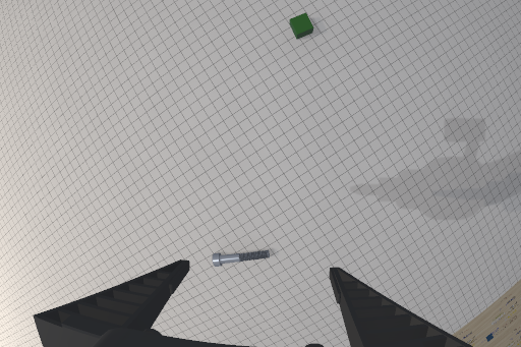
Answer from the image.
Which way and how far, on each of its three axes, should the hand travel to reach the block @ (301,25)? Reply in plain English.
The three-part move needed to put the fingertips on the block @ (301,25) is 2.8 cm right, 17.1 cm up and 19.7 cm forward.
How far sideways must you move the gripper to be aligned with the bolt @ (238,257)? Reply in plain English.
Compared with the fingertips, the bolt @ (238,257) sits off to the side by 4.1 cm left.
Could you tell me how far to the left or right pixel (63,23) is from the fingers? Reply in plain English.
Relative to the jaws, the side-to-side position of pixel (63,23) is 29.4 cm left.
